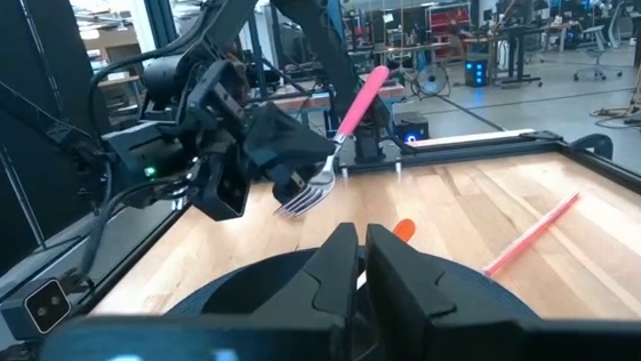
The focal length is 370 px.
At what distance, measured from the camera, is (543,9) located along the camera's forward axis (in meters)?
3.995

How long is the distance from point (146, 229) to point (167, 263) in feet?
0.416

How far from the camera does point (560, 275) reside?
37.1 centimetres

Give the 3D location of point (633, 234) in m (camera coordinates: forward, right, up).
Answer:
(0.413, 0.359, -0.062)

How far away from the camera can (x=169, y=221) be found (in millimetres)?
613

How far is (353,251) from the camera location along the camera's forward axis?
8.3 cm

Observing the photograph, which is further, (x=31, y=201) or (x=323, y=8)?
(x=31, y=201)

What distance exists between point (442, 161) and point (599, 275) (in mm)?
384

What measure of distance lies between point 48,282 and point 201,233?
0.212m

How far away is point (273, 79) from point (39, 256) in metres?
1.548

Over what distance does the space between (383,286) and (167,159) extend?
0.340 m

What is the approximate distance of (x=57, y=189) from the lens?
2169 millimetres

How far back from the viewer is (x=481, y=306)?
0.195 ft

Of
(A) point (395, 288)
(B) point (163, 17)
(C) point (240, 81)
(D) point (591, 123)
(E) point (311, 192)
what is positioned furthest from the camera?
(D) point (591, 123)

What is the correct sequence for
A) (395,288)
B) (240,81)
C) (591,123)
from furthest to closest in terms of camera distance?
1. (591,123)
2. (240,81)
3. (395,288)

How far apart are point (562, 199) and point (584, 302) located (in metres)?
0.229

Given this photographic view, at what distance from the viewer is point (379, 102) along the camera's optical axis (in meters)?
0.699

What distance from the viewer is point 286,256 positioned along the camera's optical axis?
1.341 feet

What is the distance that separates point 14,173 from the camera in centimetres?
190.9

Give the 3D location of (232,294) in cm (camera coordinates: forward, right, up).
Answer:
(36.2, -8.6, -11.1)

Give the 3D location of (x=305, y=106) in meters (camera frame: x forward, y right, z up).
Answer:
(1.561, -0.062, 0.311)

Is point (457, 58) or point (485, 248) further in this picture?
point (457, 58)

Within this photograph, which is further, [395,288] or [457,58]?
[457,58]
